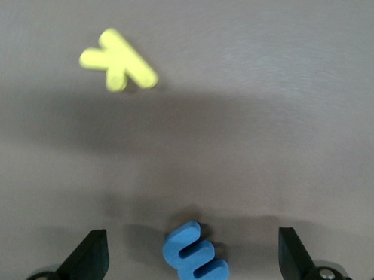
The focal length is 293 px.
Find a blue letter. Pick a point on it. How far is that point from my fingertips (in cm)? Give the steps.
Where the fingertips would meet: at (193, 239), depth ~ 16.4 cm
Blue letter: at (196, 259), depth ~ 15.2 cm
Forward = object depth - fingertip depth = 15.2 - 16.4 = -1.2 cm
Right of the fingertips ~ 0.3 cm
Down from the fingertips ~ 0.6 cm
Total distance = sqrt(forward**2 + right**2 + down**2) = sqrt((-1.2)**2 + 0.3**2 + 0.6**2) = 1.4 cm
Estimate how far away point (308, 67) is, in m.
0.14
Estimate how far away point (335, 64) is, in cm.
14.5
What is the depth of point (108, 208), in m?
0.15
